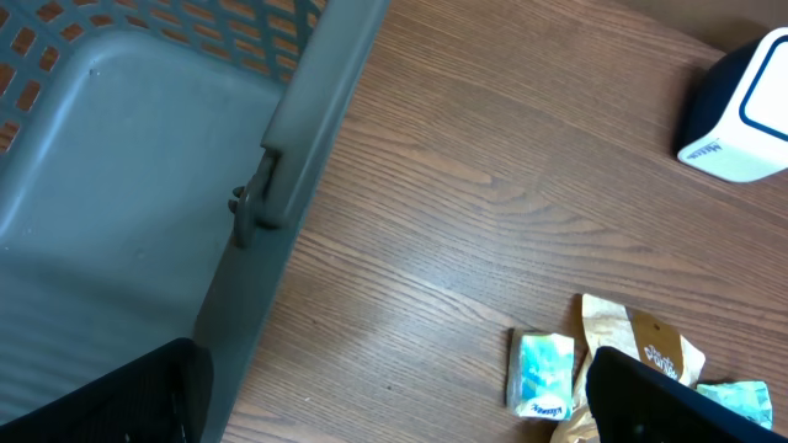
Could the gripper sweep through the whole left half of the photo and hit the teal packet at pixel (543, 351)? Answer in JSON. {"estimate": "no"}
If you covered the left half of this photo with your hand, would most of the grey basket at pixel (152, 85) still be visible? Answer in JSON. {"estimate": "no"}
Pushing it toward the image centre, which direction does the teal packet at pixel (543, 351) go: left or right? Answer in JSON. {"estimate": "left"}
